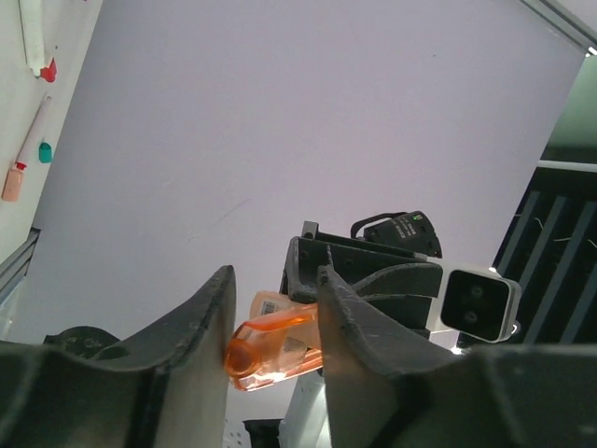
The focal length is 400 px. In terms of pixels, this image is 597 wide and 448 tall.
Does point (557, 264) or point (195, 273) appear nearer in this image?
point (195, 273)

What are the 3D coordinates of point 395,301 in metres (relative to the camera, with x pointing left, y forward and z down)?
(-0.060, 0.251, 0.048)

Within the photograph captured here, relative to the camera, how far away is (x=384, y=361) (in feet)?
0.207

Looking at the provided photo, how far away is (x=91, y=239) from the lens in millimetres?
636

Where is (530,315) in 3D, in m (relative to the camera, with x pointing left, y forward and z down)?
(-1.261, 2.228, 0.501)

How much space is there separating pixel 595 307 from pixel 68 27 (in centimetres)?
236.8

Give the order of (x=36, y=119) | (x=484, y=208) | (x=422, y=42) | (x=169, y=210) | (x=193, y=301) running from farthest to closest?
1. (x=484, y=208)
2. (x=422, y=42)
3. (x=169, y=210)
4. (x=36, y=119)
5. (x=193, y=301)

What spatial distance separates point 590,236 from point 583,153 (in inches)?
17.06

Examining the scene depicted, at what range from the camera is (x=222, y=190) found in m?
0.698

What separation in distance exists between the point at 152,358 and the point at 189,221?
2.117ft

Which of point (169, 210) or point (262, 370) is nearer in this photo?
point (262, 370)

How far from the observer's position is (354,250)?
265 millimetres

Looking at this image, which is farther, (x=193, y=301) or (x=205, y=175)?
(x=205, y=175)

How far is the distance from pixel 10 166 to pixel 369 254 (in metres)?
0.339

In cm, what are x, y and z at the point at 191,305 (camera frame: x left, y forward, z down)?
(2.8, 10.2, 2.1)

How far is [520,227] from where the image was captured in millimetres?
2379

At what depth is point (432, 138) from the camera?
834 millimetres

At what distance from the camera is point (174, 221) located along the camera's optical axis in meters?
0.680

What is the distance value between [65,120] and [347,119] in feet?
1.557

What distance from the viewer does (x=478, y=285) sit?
274mm

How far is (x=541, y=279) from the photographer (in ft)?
7.359

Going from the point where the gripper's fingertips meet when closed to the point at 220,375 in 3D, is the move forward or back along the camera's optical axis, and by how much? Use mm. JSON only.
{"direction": "back", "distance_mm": 39}

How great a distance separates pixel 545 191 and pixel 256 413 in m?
2.250

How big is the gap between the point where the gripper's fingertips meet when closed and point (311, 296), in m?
0.067

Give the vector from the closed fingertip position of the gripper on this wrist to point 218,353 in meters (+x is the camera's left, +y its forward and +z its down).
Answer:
(0.013, -0.041, 0.017)

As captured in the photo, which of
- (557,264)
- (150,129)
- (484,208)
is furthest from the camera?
(557,264)

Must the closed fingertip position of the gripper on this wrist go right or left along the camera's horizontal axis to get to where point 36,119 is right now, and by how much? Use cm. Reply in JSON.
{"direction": "left", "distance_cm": 25.7}
